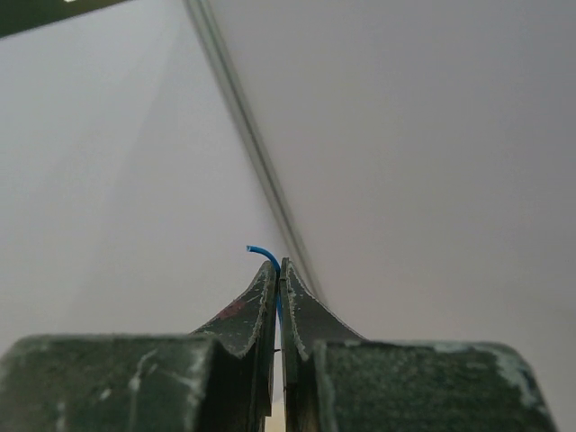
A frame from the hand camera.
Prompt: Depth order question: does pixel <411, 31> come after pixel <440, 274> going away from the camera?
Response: no

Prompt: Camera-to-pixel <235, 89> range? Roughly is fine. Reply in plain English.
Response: In camera coordinates, pixel <235, 89> has a depth of 687 millimeters.

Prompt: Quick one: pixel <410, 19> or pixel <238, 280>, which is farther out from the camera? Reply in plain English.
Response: Between pixel <238, 280> and pixel <410, 19>, the more distant from the lens is pixel <238, 280>.

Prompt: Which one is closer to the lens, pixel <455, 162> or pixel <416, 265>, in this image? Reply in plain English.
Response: Looking at pixel <455, 162> and pixel <416, 265>, the camera sits closer to pixel <455, 162>.

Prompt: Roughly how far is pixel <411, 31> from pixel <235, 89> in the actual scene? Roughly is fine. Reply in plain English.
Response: Taking depth into account, pixel <411, 31> and pixel <235, 89> are 381 millimeters apart.

